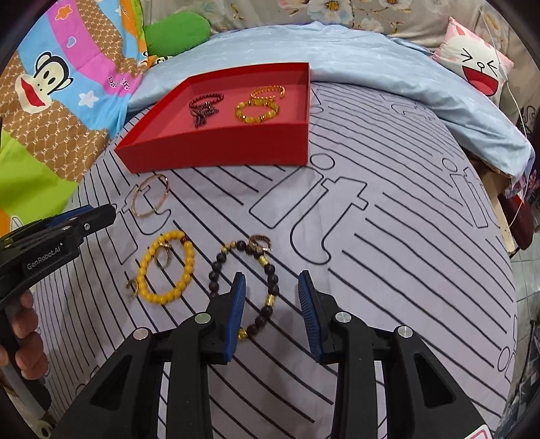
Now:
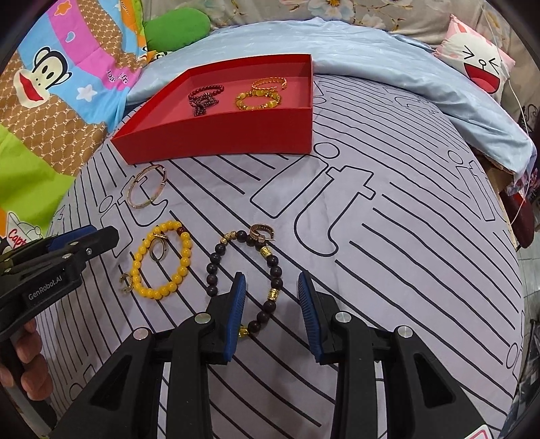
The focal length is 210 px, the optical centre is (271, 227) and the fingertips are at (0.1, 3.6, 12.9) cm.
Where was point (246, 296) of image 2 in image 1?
[245, 299]
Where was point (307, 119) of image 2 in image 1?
[303, 133]
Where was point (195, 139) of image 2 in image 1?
[196, 151]
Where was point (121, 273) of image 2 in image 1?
[127, 279]
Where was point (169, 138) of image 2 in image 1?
[171, 149]
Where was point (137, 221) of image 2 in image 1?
[142, 229]
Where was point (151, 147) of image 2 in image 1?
[154, 157]
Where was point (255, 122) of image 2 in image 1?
[254, 136]
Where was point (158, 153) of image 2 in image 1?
[161, 163]
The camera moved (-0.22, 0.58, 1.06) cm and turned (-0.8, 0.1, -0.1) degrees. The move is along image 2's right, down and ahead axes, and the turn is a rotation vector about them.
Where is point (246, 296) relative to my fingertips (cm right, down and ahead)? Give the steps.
Same point in image 1: (245, 299)
Lens distortion: small
Corrected for the turn = (245, 299) rotated by (0.8, -0.1, 0.1) degrees = (245, 296)
Disparity in x = 245 - 246 = -1 px, too small to triangulate
Estimated depth: about 13.4 cm
Right of the camera: about -1.7 cm
Down from the camera: about 4.6 cm
Offset = (right, down, depth) - fingertips = (-1.7, 4.6, 13.4) - (0.1, 3.6, 12.9) = (-1.8, 1.0, 0.5) cm
Between the fingers? maybe
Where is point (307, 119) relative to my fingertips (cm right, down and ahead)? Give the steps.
Same point in image 1: (303, 133)
Lens distortion: too large to triangulate
Estimated depth: about 15.4 cm
Right of the camera: about 3.0 cm
Down from the camera: about -8.8 cm
Offset = (right, down, depth) - fingertips = (3.0, -8.8, 15.4) - (0.1, 3.6, 12.9) = (2.9, -12.4, 2.5) cm
Between the fingers? no
